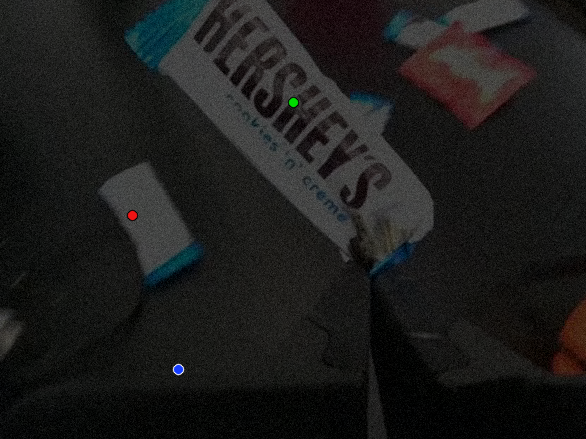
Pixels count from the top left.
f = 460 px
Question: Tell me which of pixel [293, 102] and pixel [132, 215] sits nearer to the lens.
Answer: pixel [293, 102]

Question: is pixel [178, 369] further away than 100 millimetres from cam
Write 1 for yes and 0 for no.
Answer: 1

